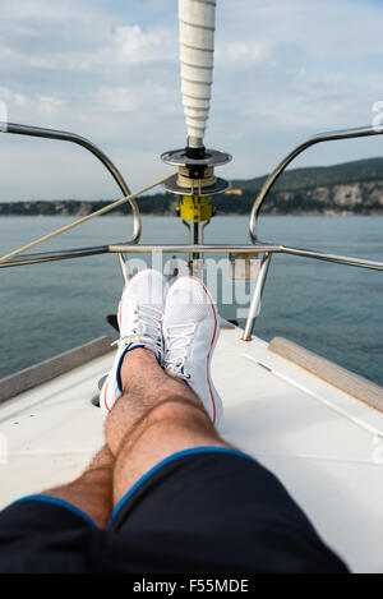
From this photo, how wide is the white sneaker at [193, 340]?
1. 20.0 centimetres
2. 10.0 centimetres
2
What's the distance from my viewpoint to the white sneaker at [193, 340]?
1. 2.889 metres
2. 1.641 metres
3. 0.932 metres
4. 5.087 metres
3
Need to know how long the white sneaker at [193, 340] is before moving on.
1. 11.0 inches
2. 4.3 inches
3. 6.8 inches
1
